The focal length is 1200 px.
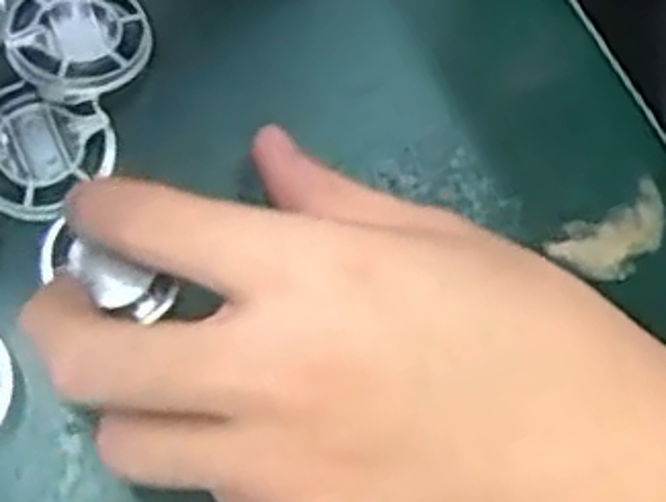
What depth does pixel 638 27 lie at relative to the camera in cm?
41.2

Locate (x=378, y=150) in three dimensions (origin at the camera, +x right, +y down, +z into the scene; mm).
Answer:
(13, -28, 338)

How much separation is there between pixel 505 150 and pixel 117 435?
139 millimetres

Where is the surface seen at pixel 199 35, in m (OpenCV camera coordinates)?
(-0.040, -0.064, 0.354)

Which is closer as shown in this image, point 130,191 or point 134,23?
point 130,191

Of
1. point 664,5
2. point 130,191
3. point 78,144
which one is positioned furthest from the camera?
point 664,5

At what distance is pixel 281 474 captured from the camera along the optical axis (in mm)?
257

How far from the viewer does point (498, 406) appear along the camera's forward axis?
254 millimetres

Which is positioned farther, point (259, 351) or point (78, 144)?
point (78, 144)

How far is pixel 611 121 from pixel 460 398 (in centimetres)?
12.4

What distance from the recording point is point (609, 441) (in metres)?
0.255

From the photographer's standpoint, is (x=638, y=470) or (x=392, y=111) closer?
(x=638, y=470)

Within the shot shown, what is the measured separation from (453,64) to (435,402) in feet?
0.415

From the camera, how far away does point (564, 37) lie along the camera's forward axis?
0.347m

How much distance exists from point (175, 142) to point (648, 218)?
13.4 centimetres

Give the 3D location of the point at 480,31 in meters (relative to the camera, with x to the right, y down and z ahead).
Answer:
(0.043, -0.064, 0.347)

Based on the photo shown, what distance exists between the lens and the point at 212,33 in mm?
354

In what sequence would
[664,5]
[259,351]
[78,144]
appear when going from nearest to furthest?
[259,351] < [78,144] < [664,5]

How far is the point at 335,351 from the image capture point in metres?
0.252

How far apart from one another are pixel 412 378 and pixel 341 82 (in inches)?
4.67

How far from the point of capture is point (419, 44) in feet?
1.135

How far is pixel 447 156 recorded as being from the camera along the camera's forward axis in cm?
33.8
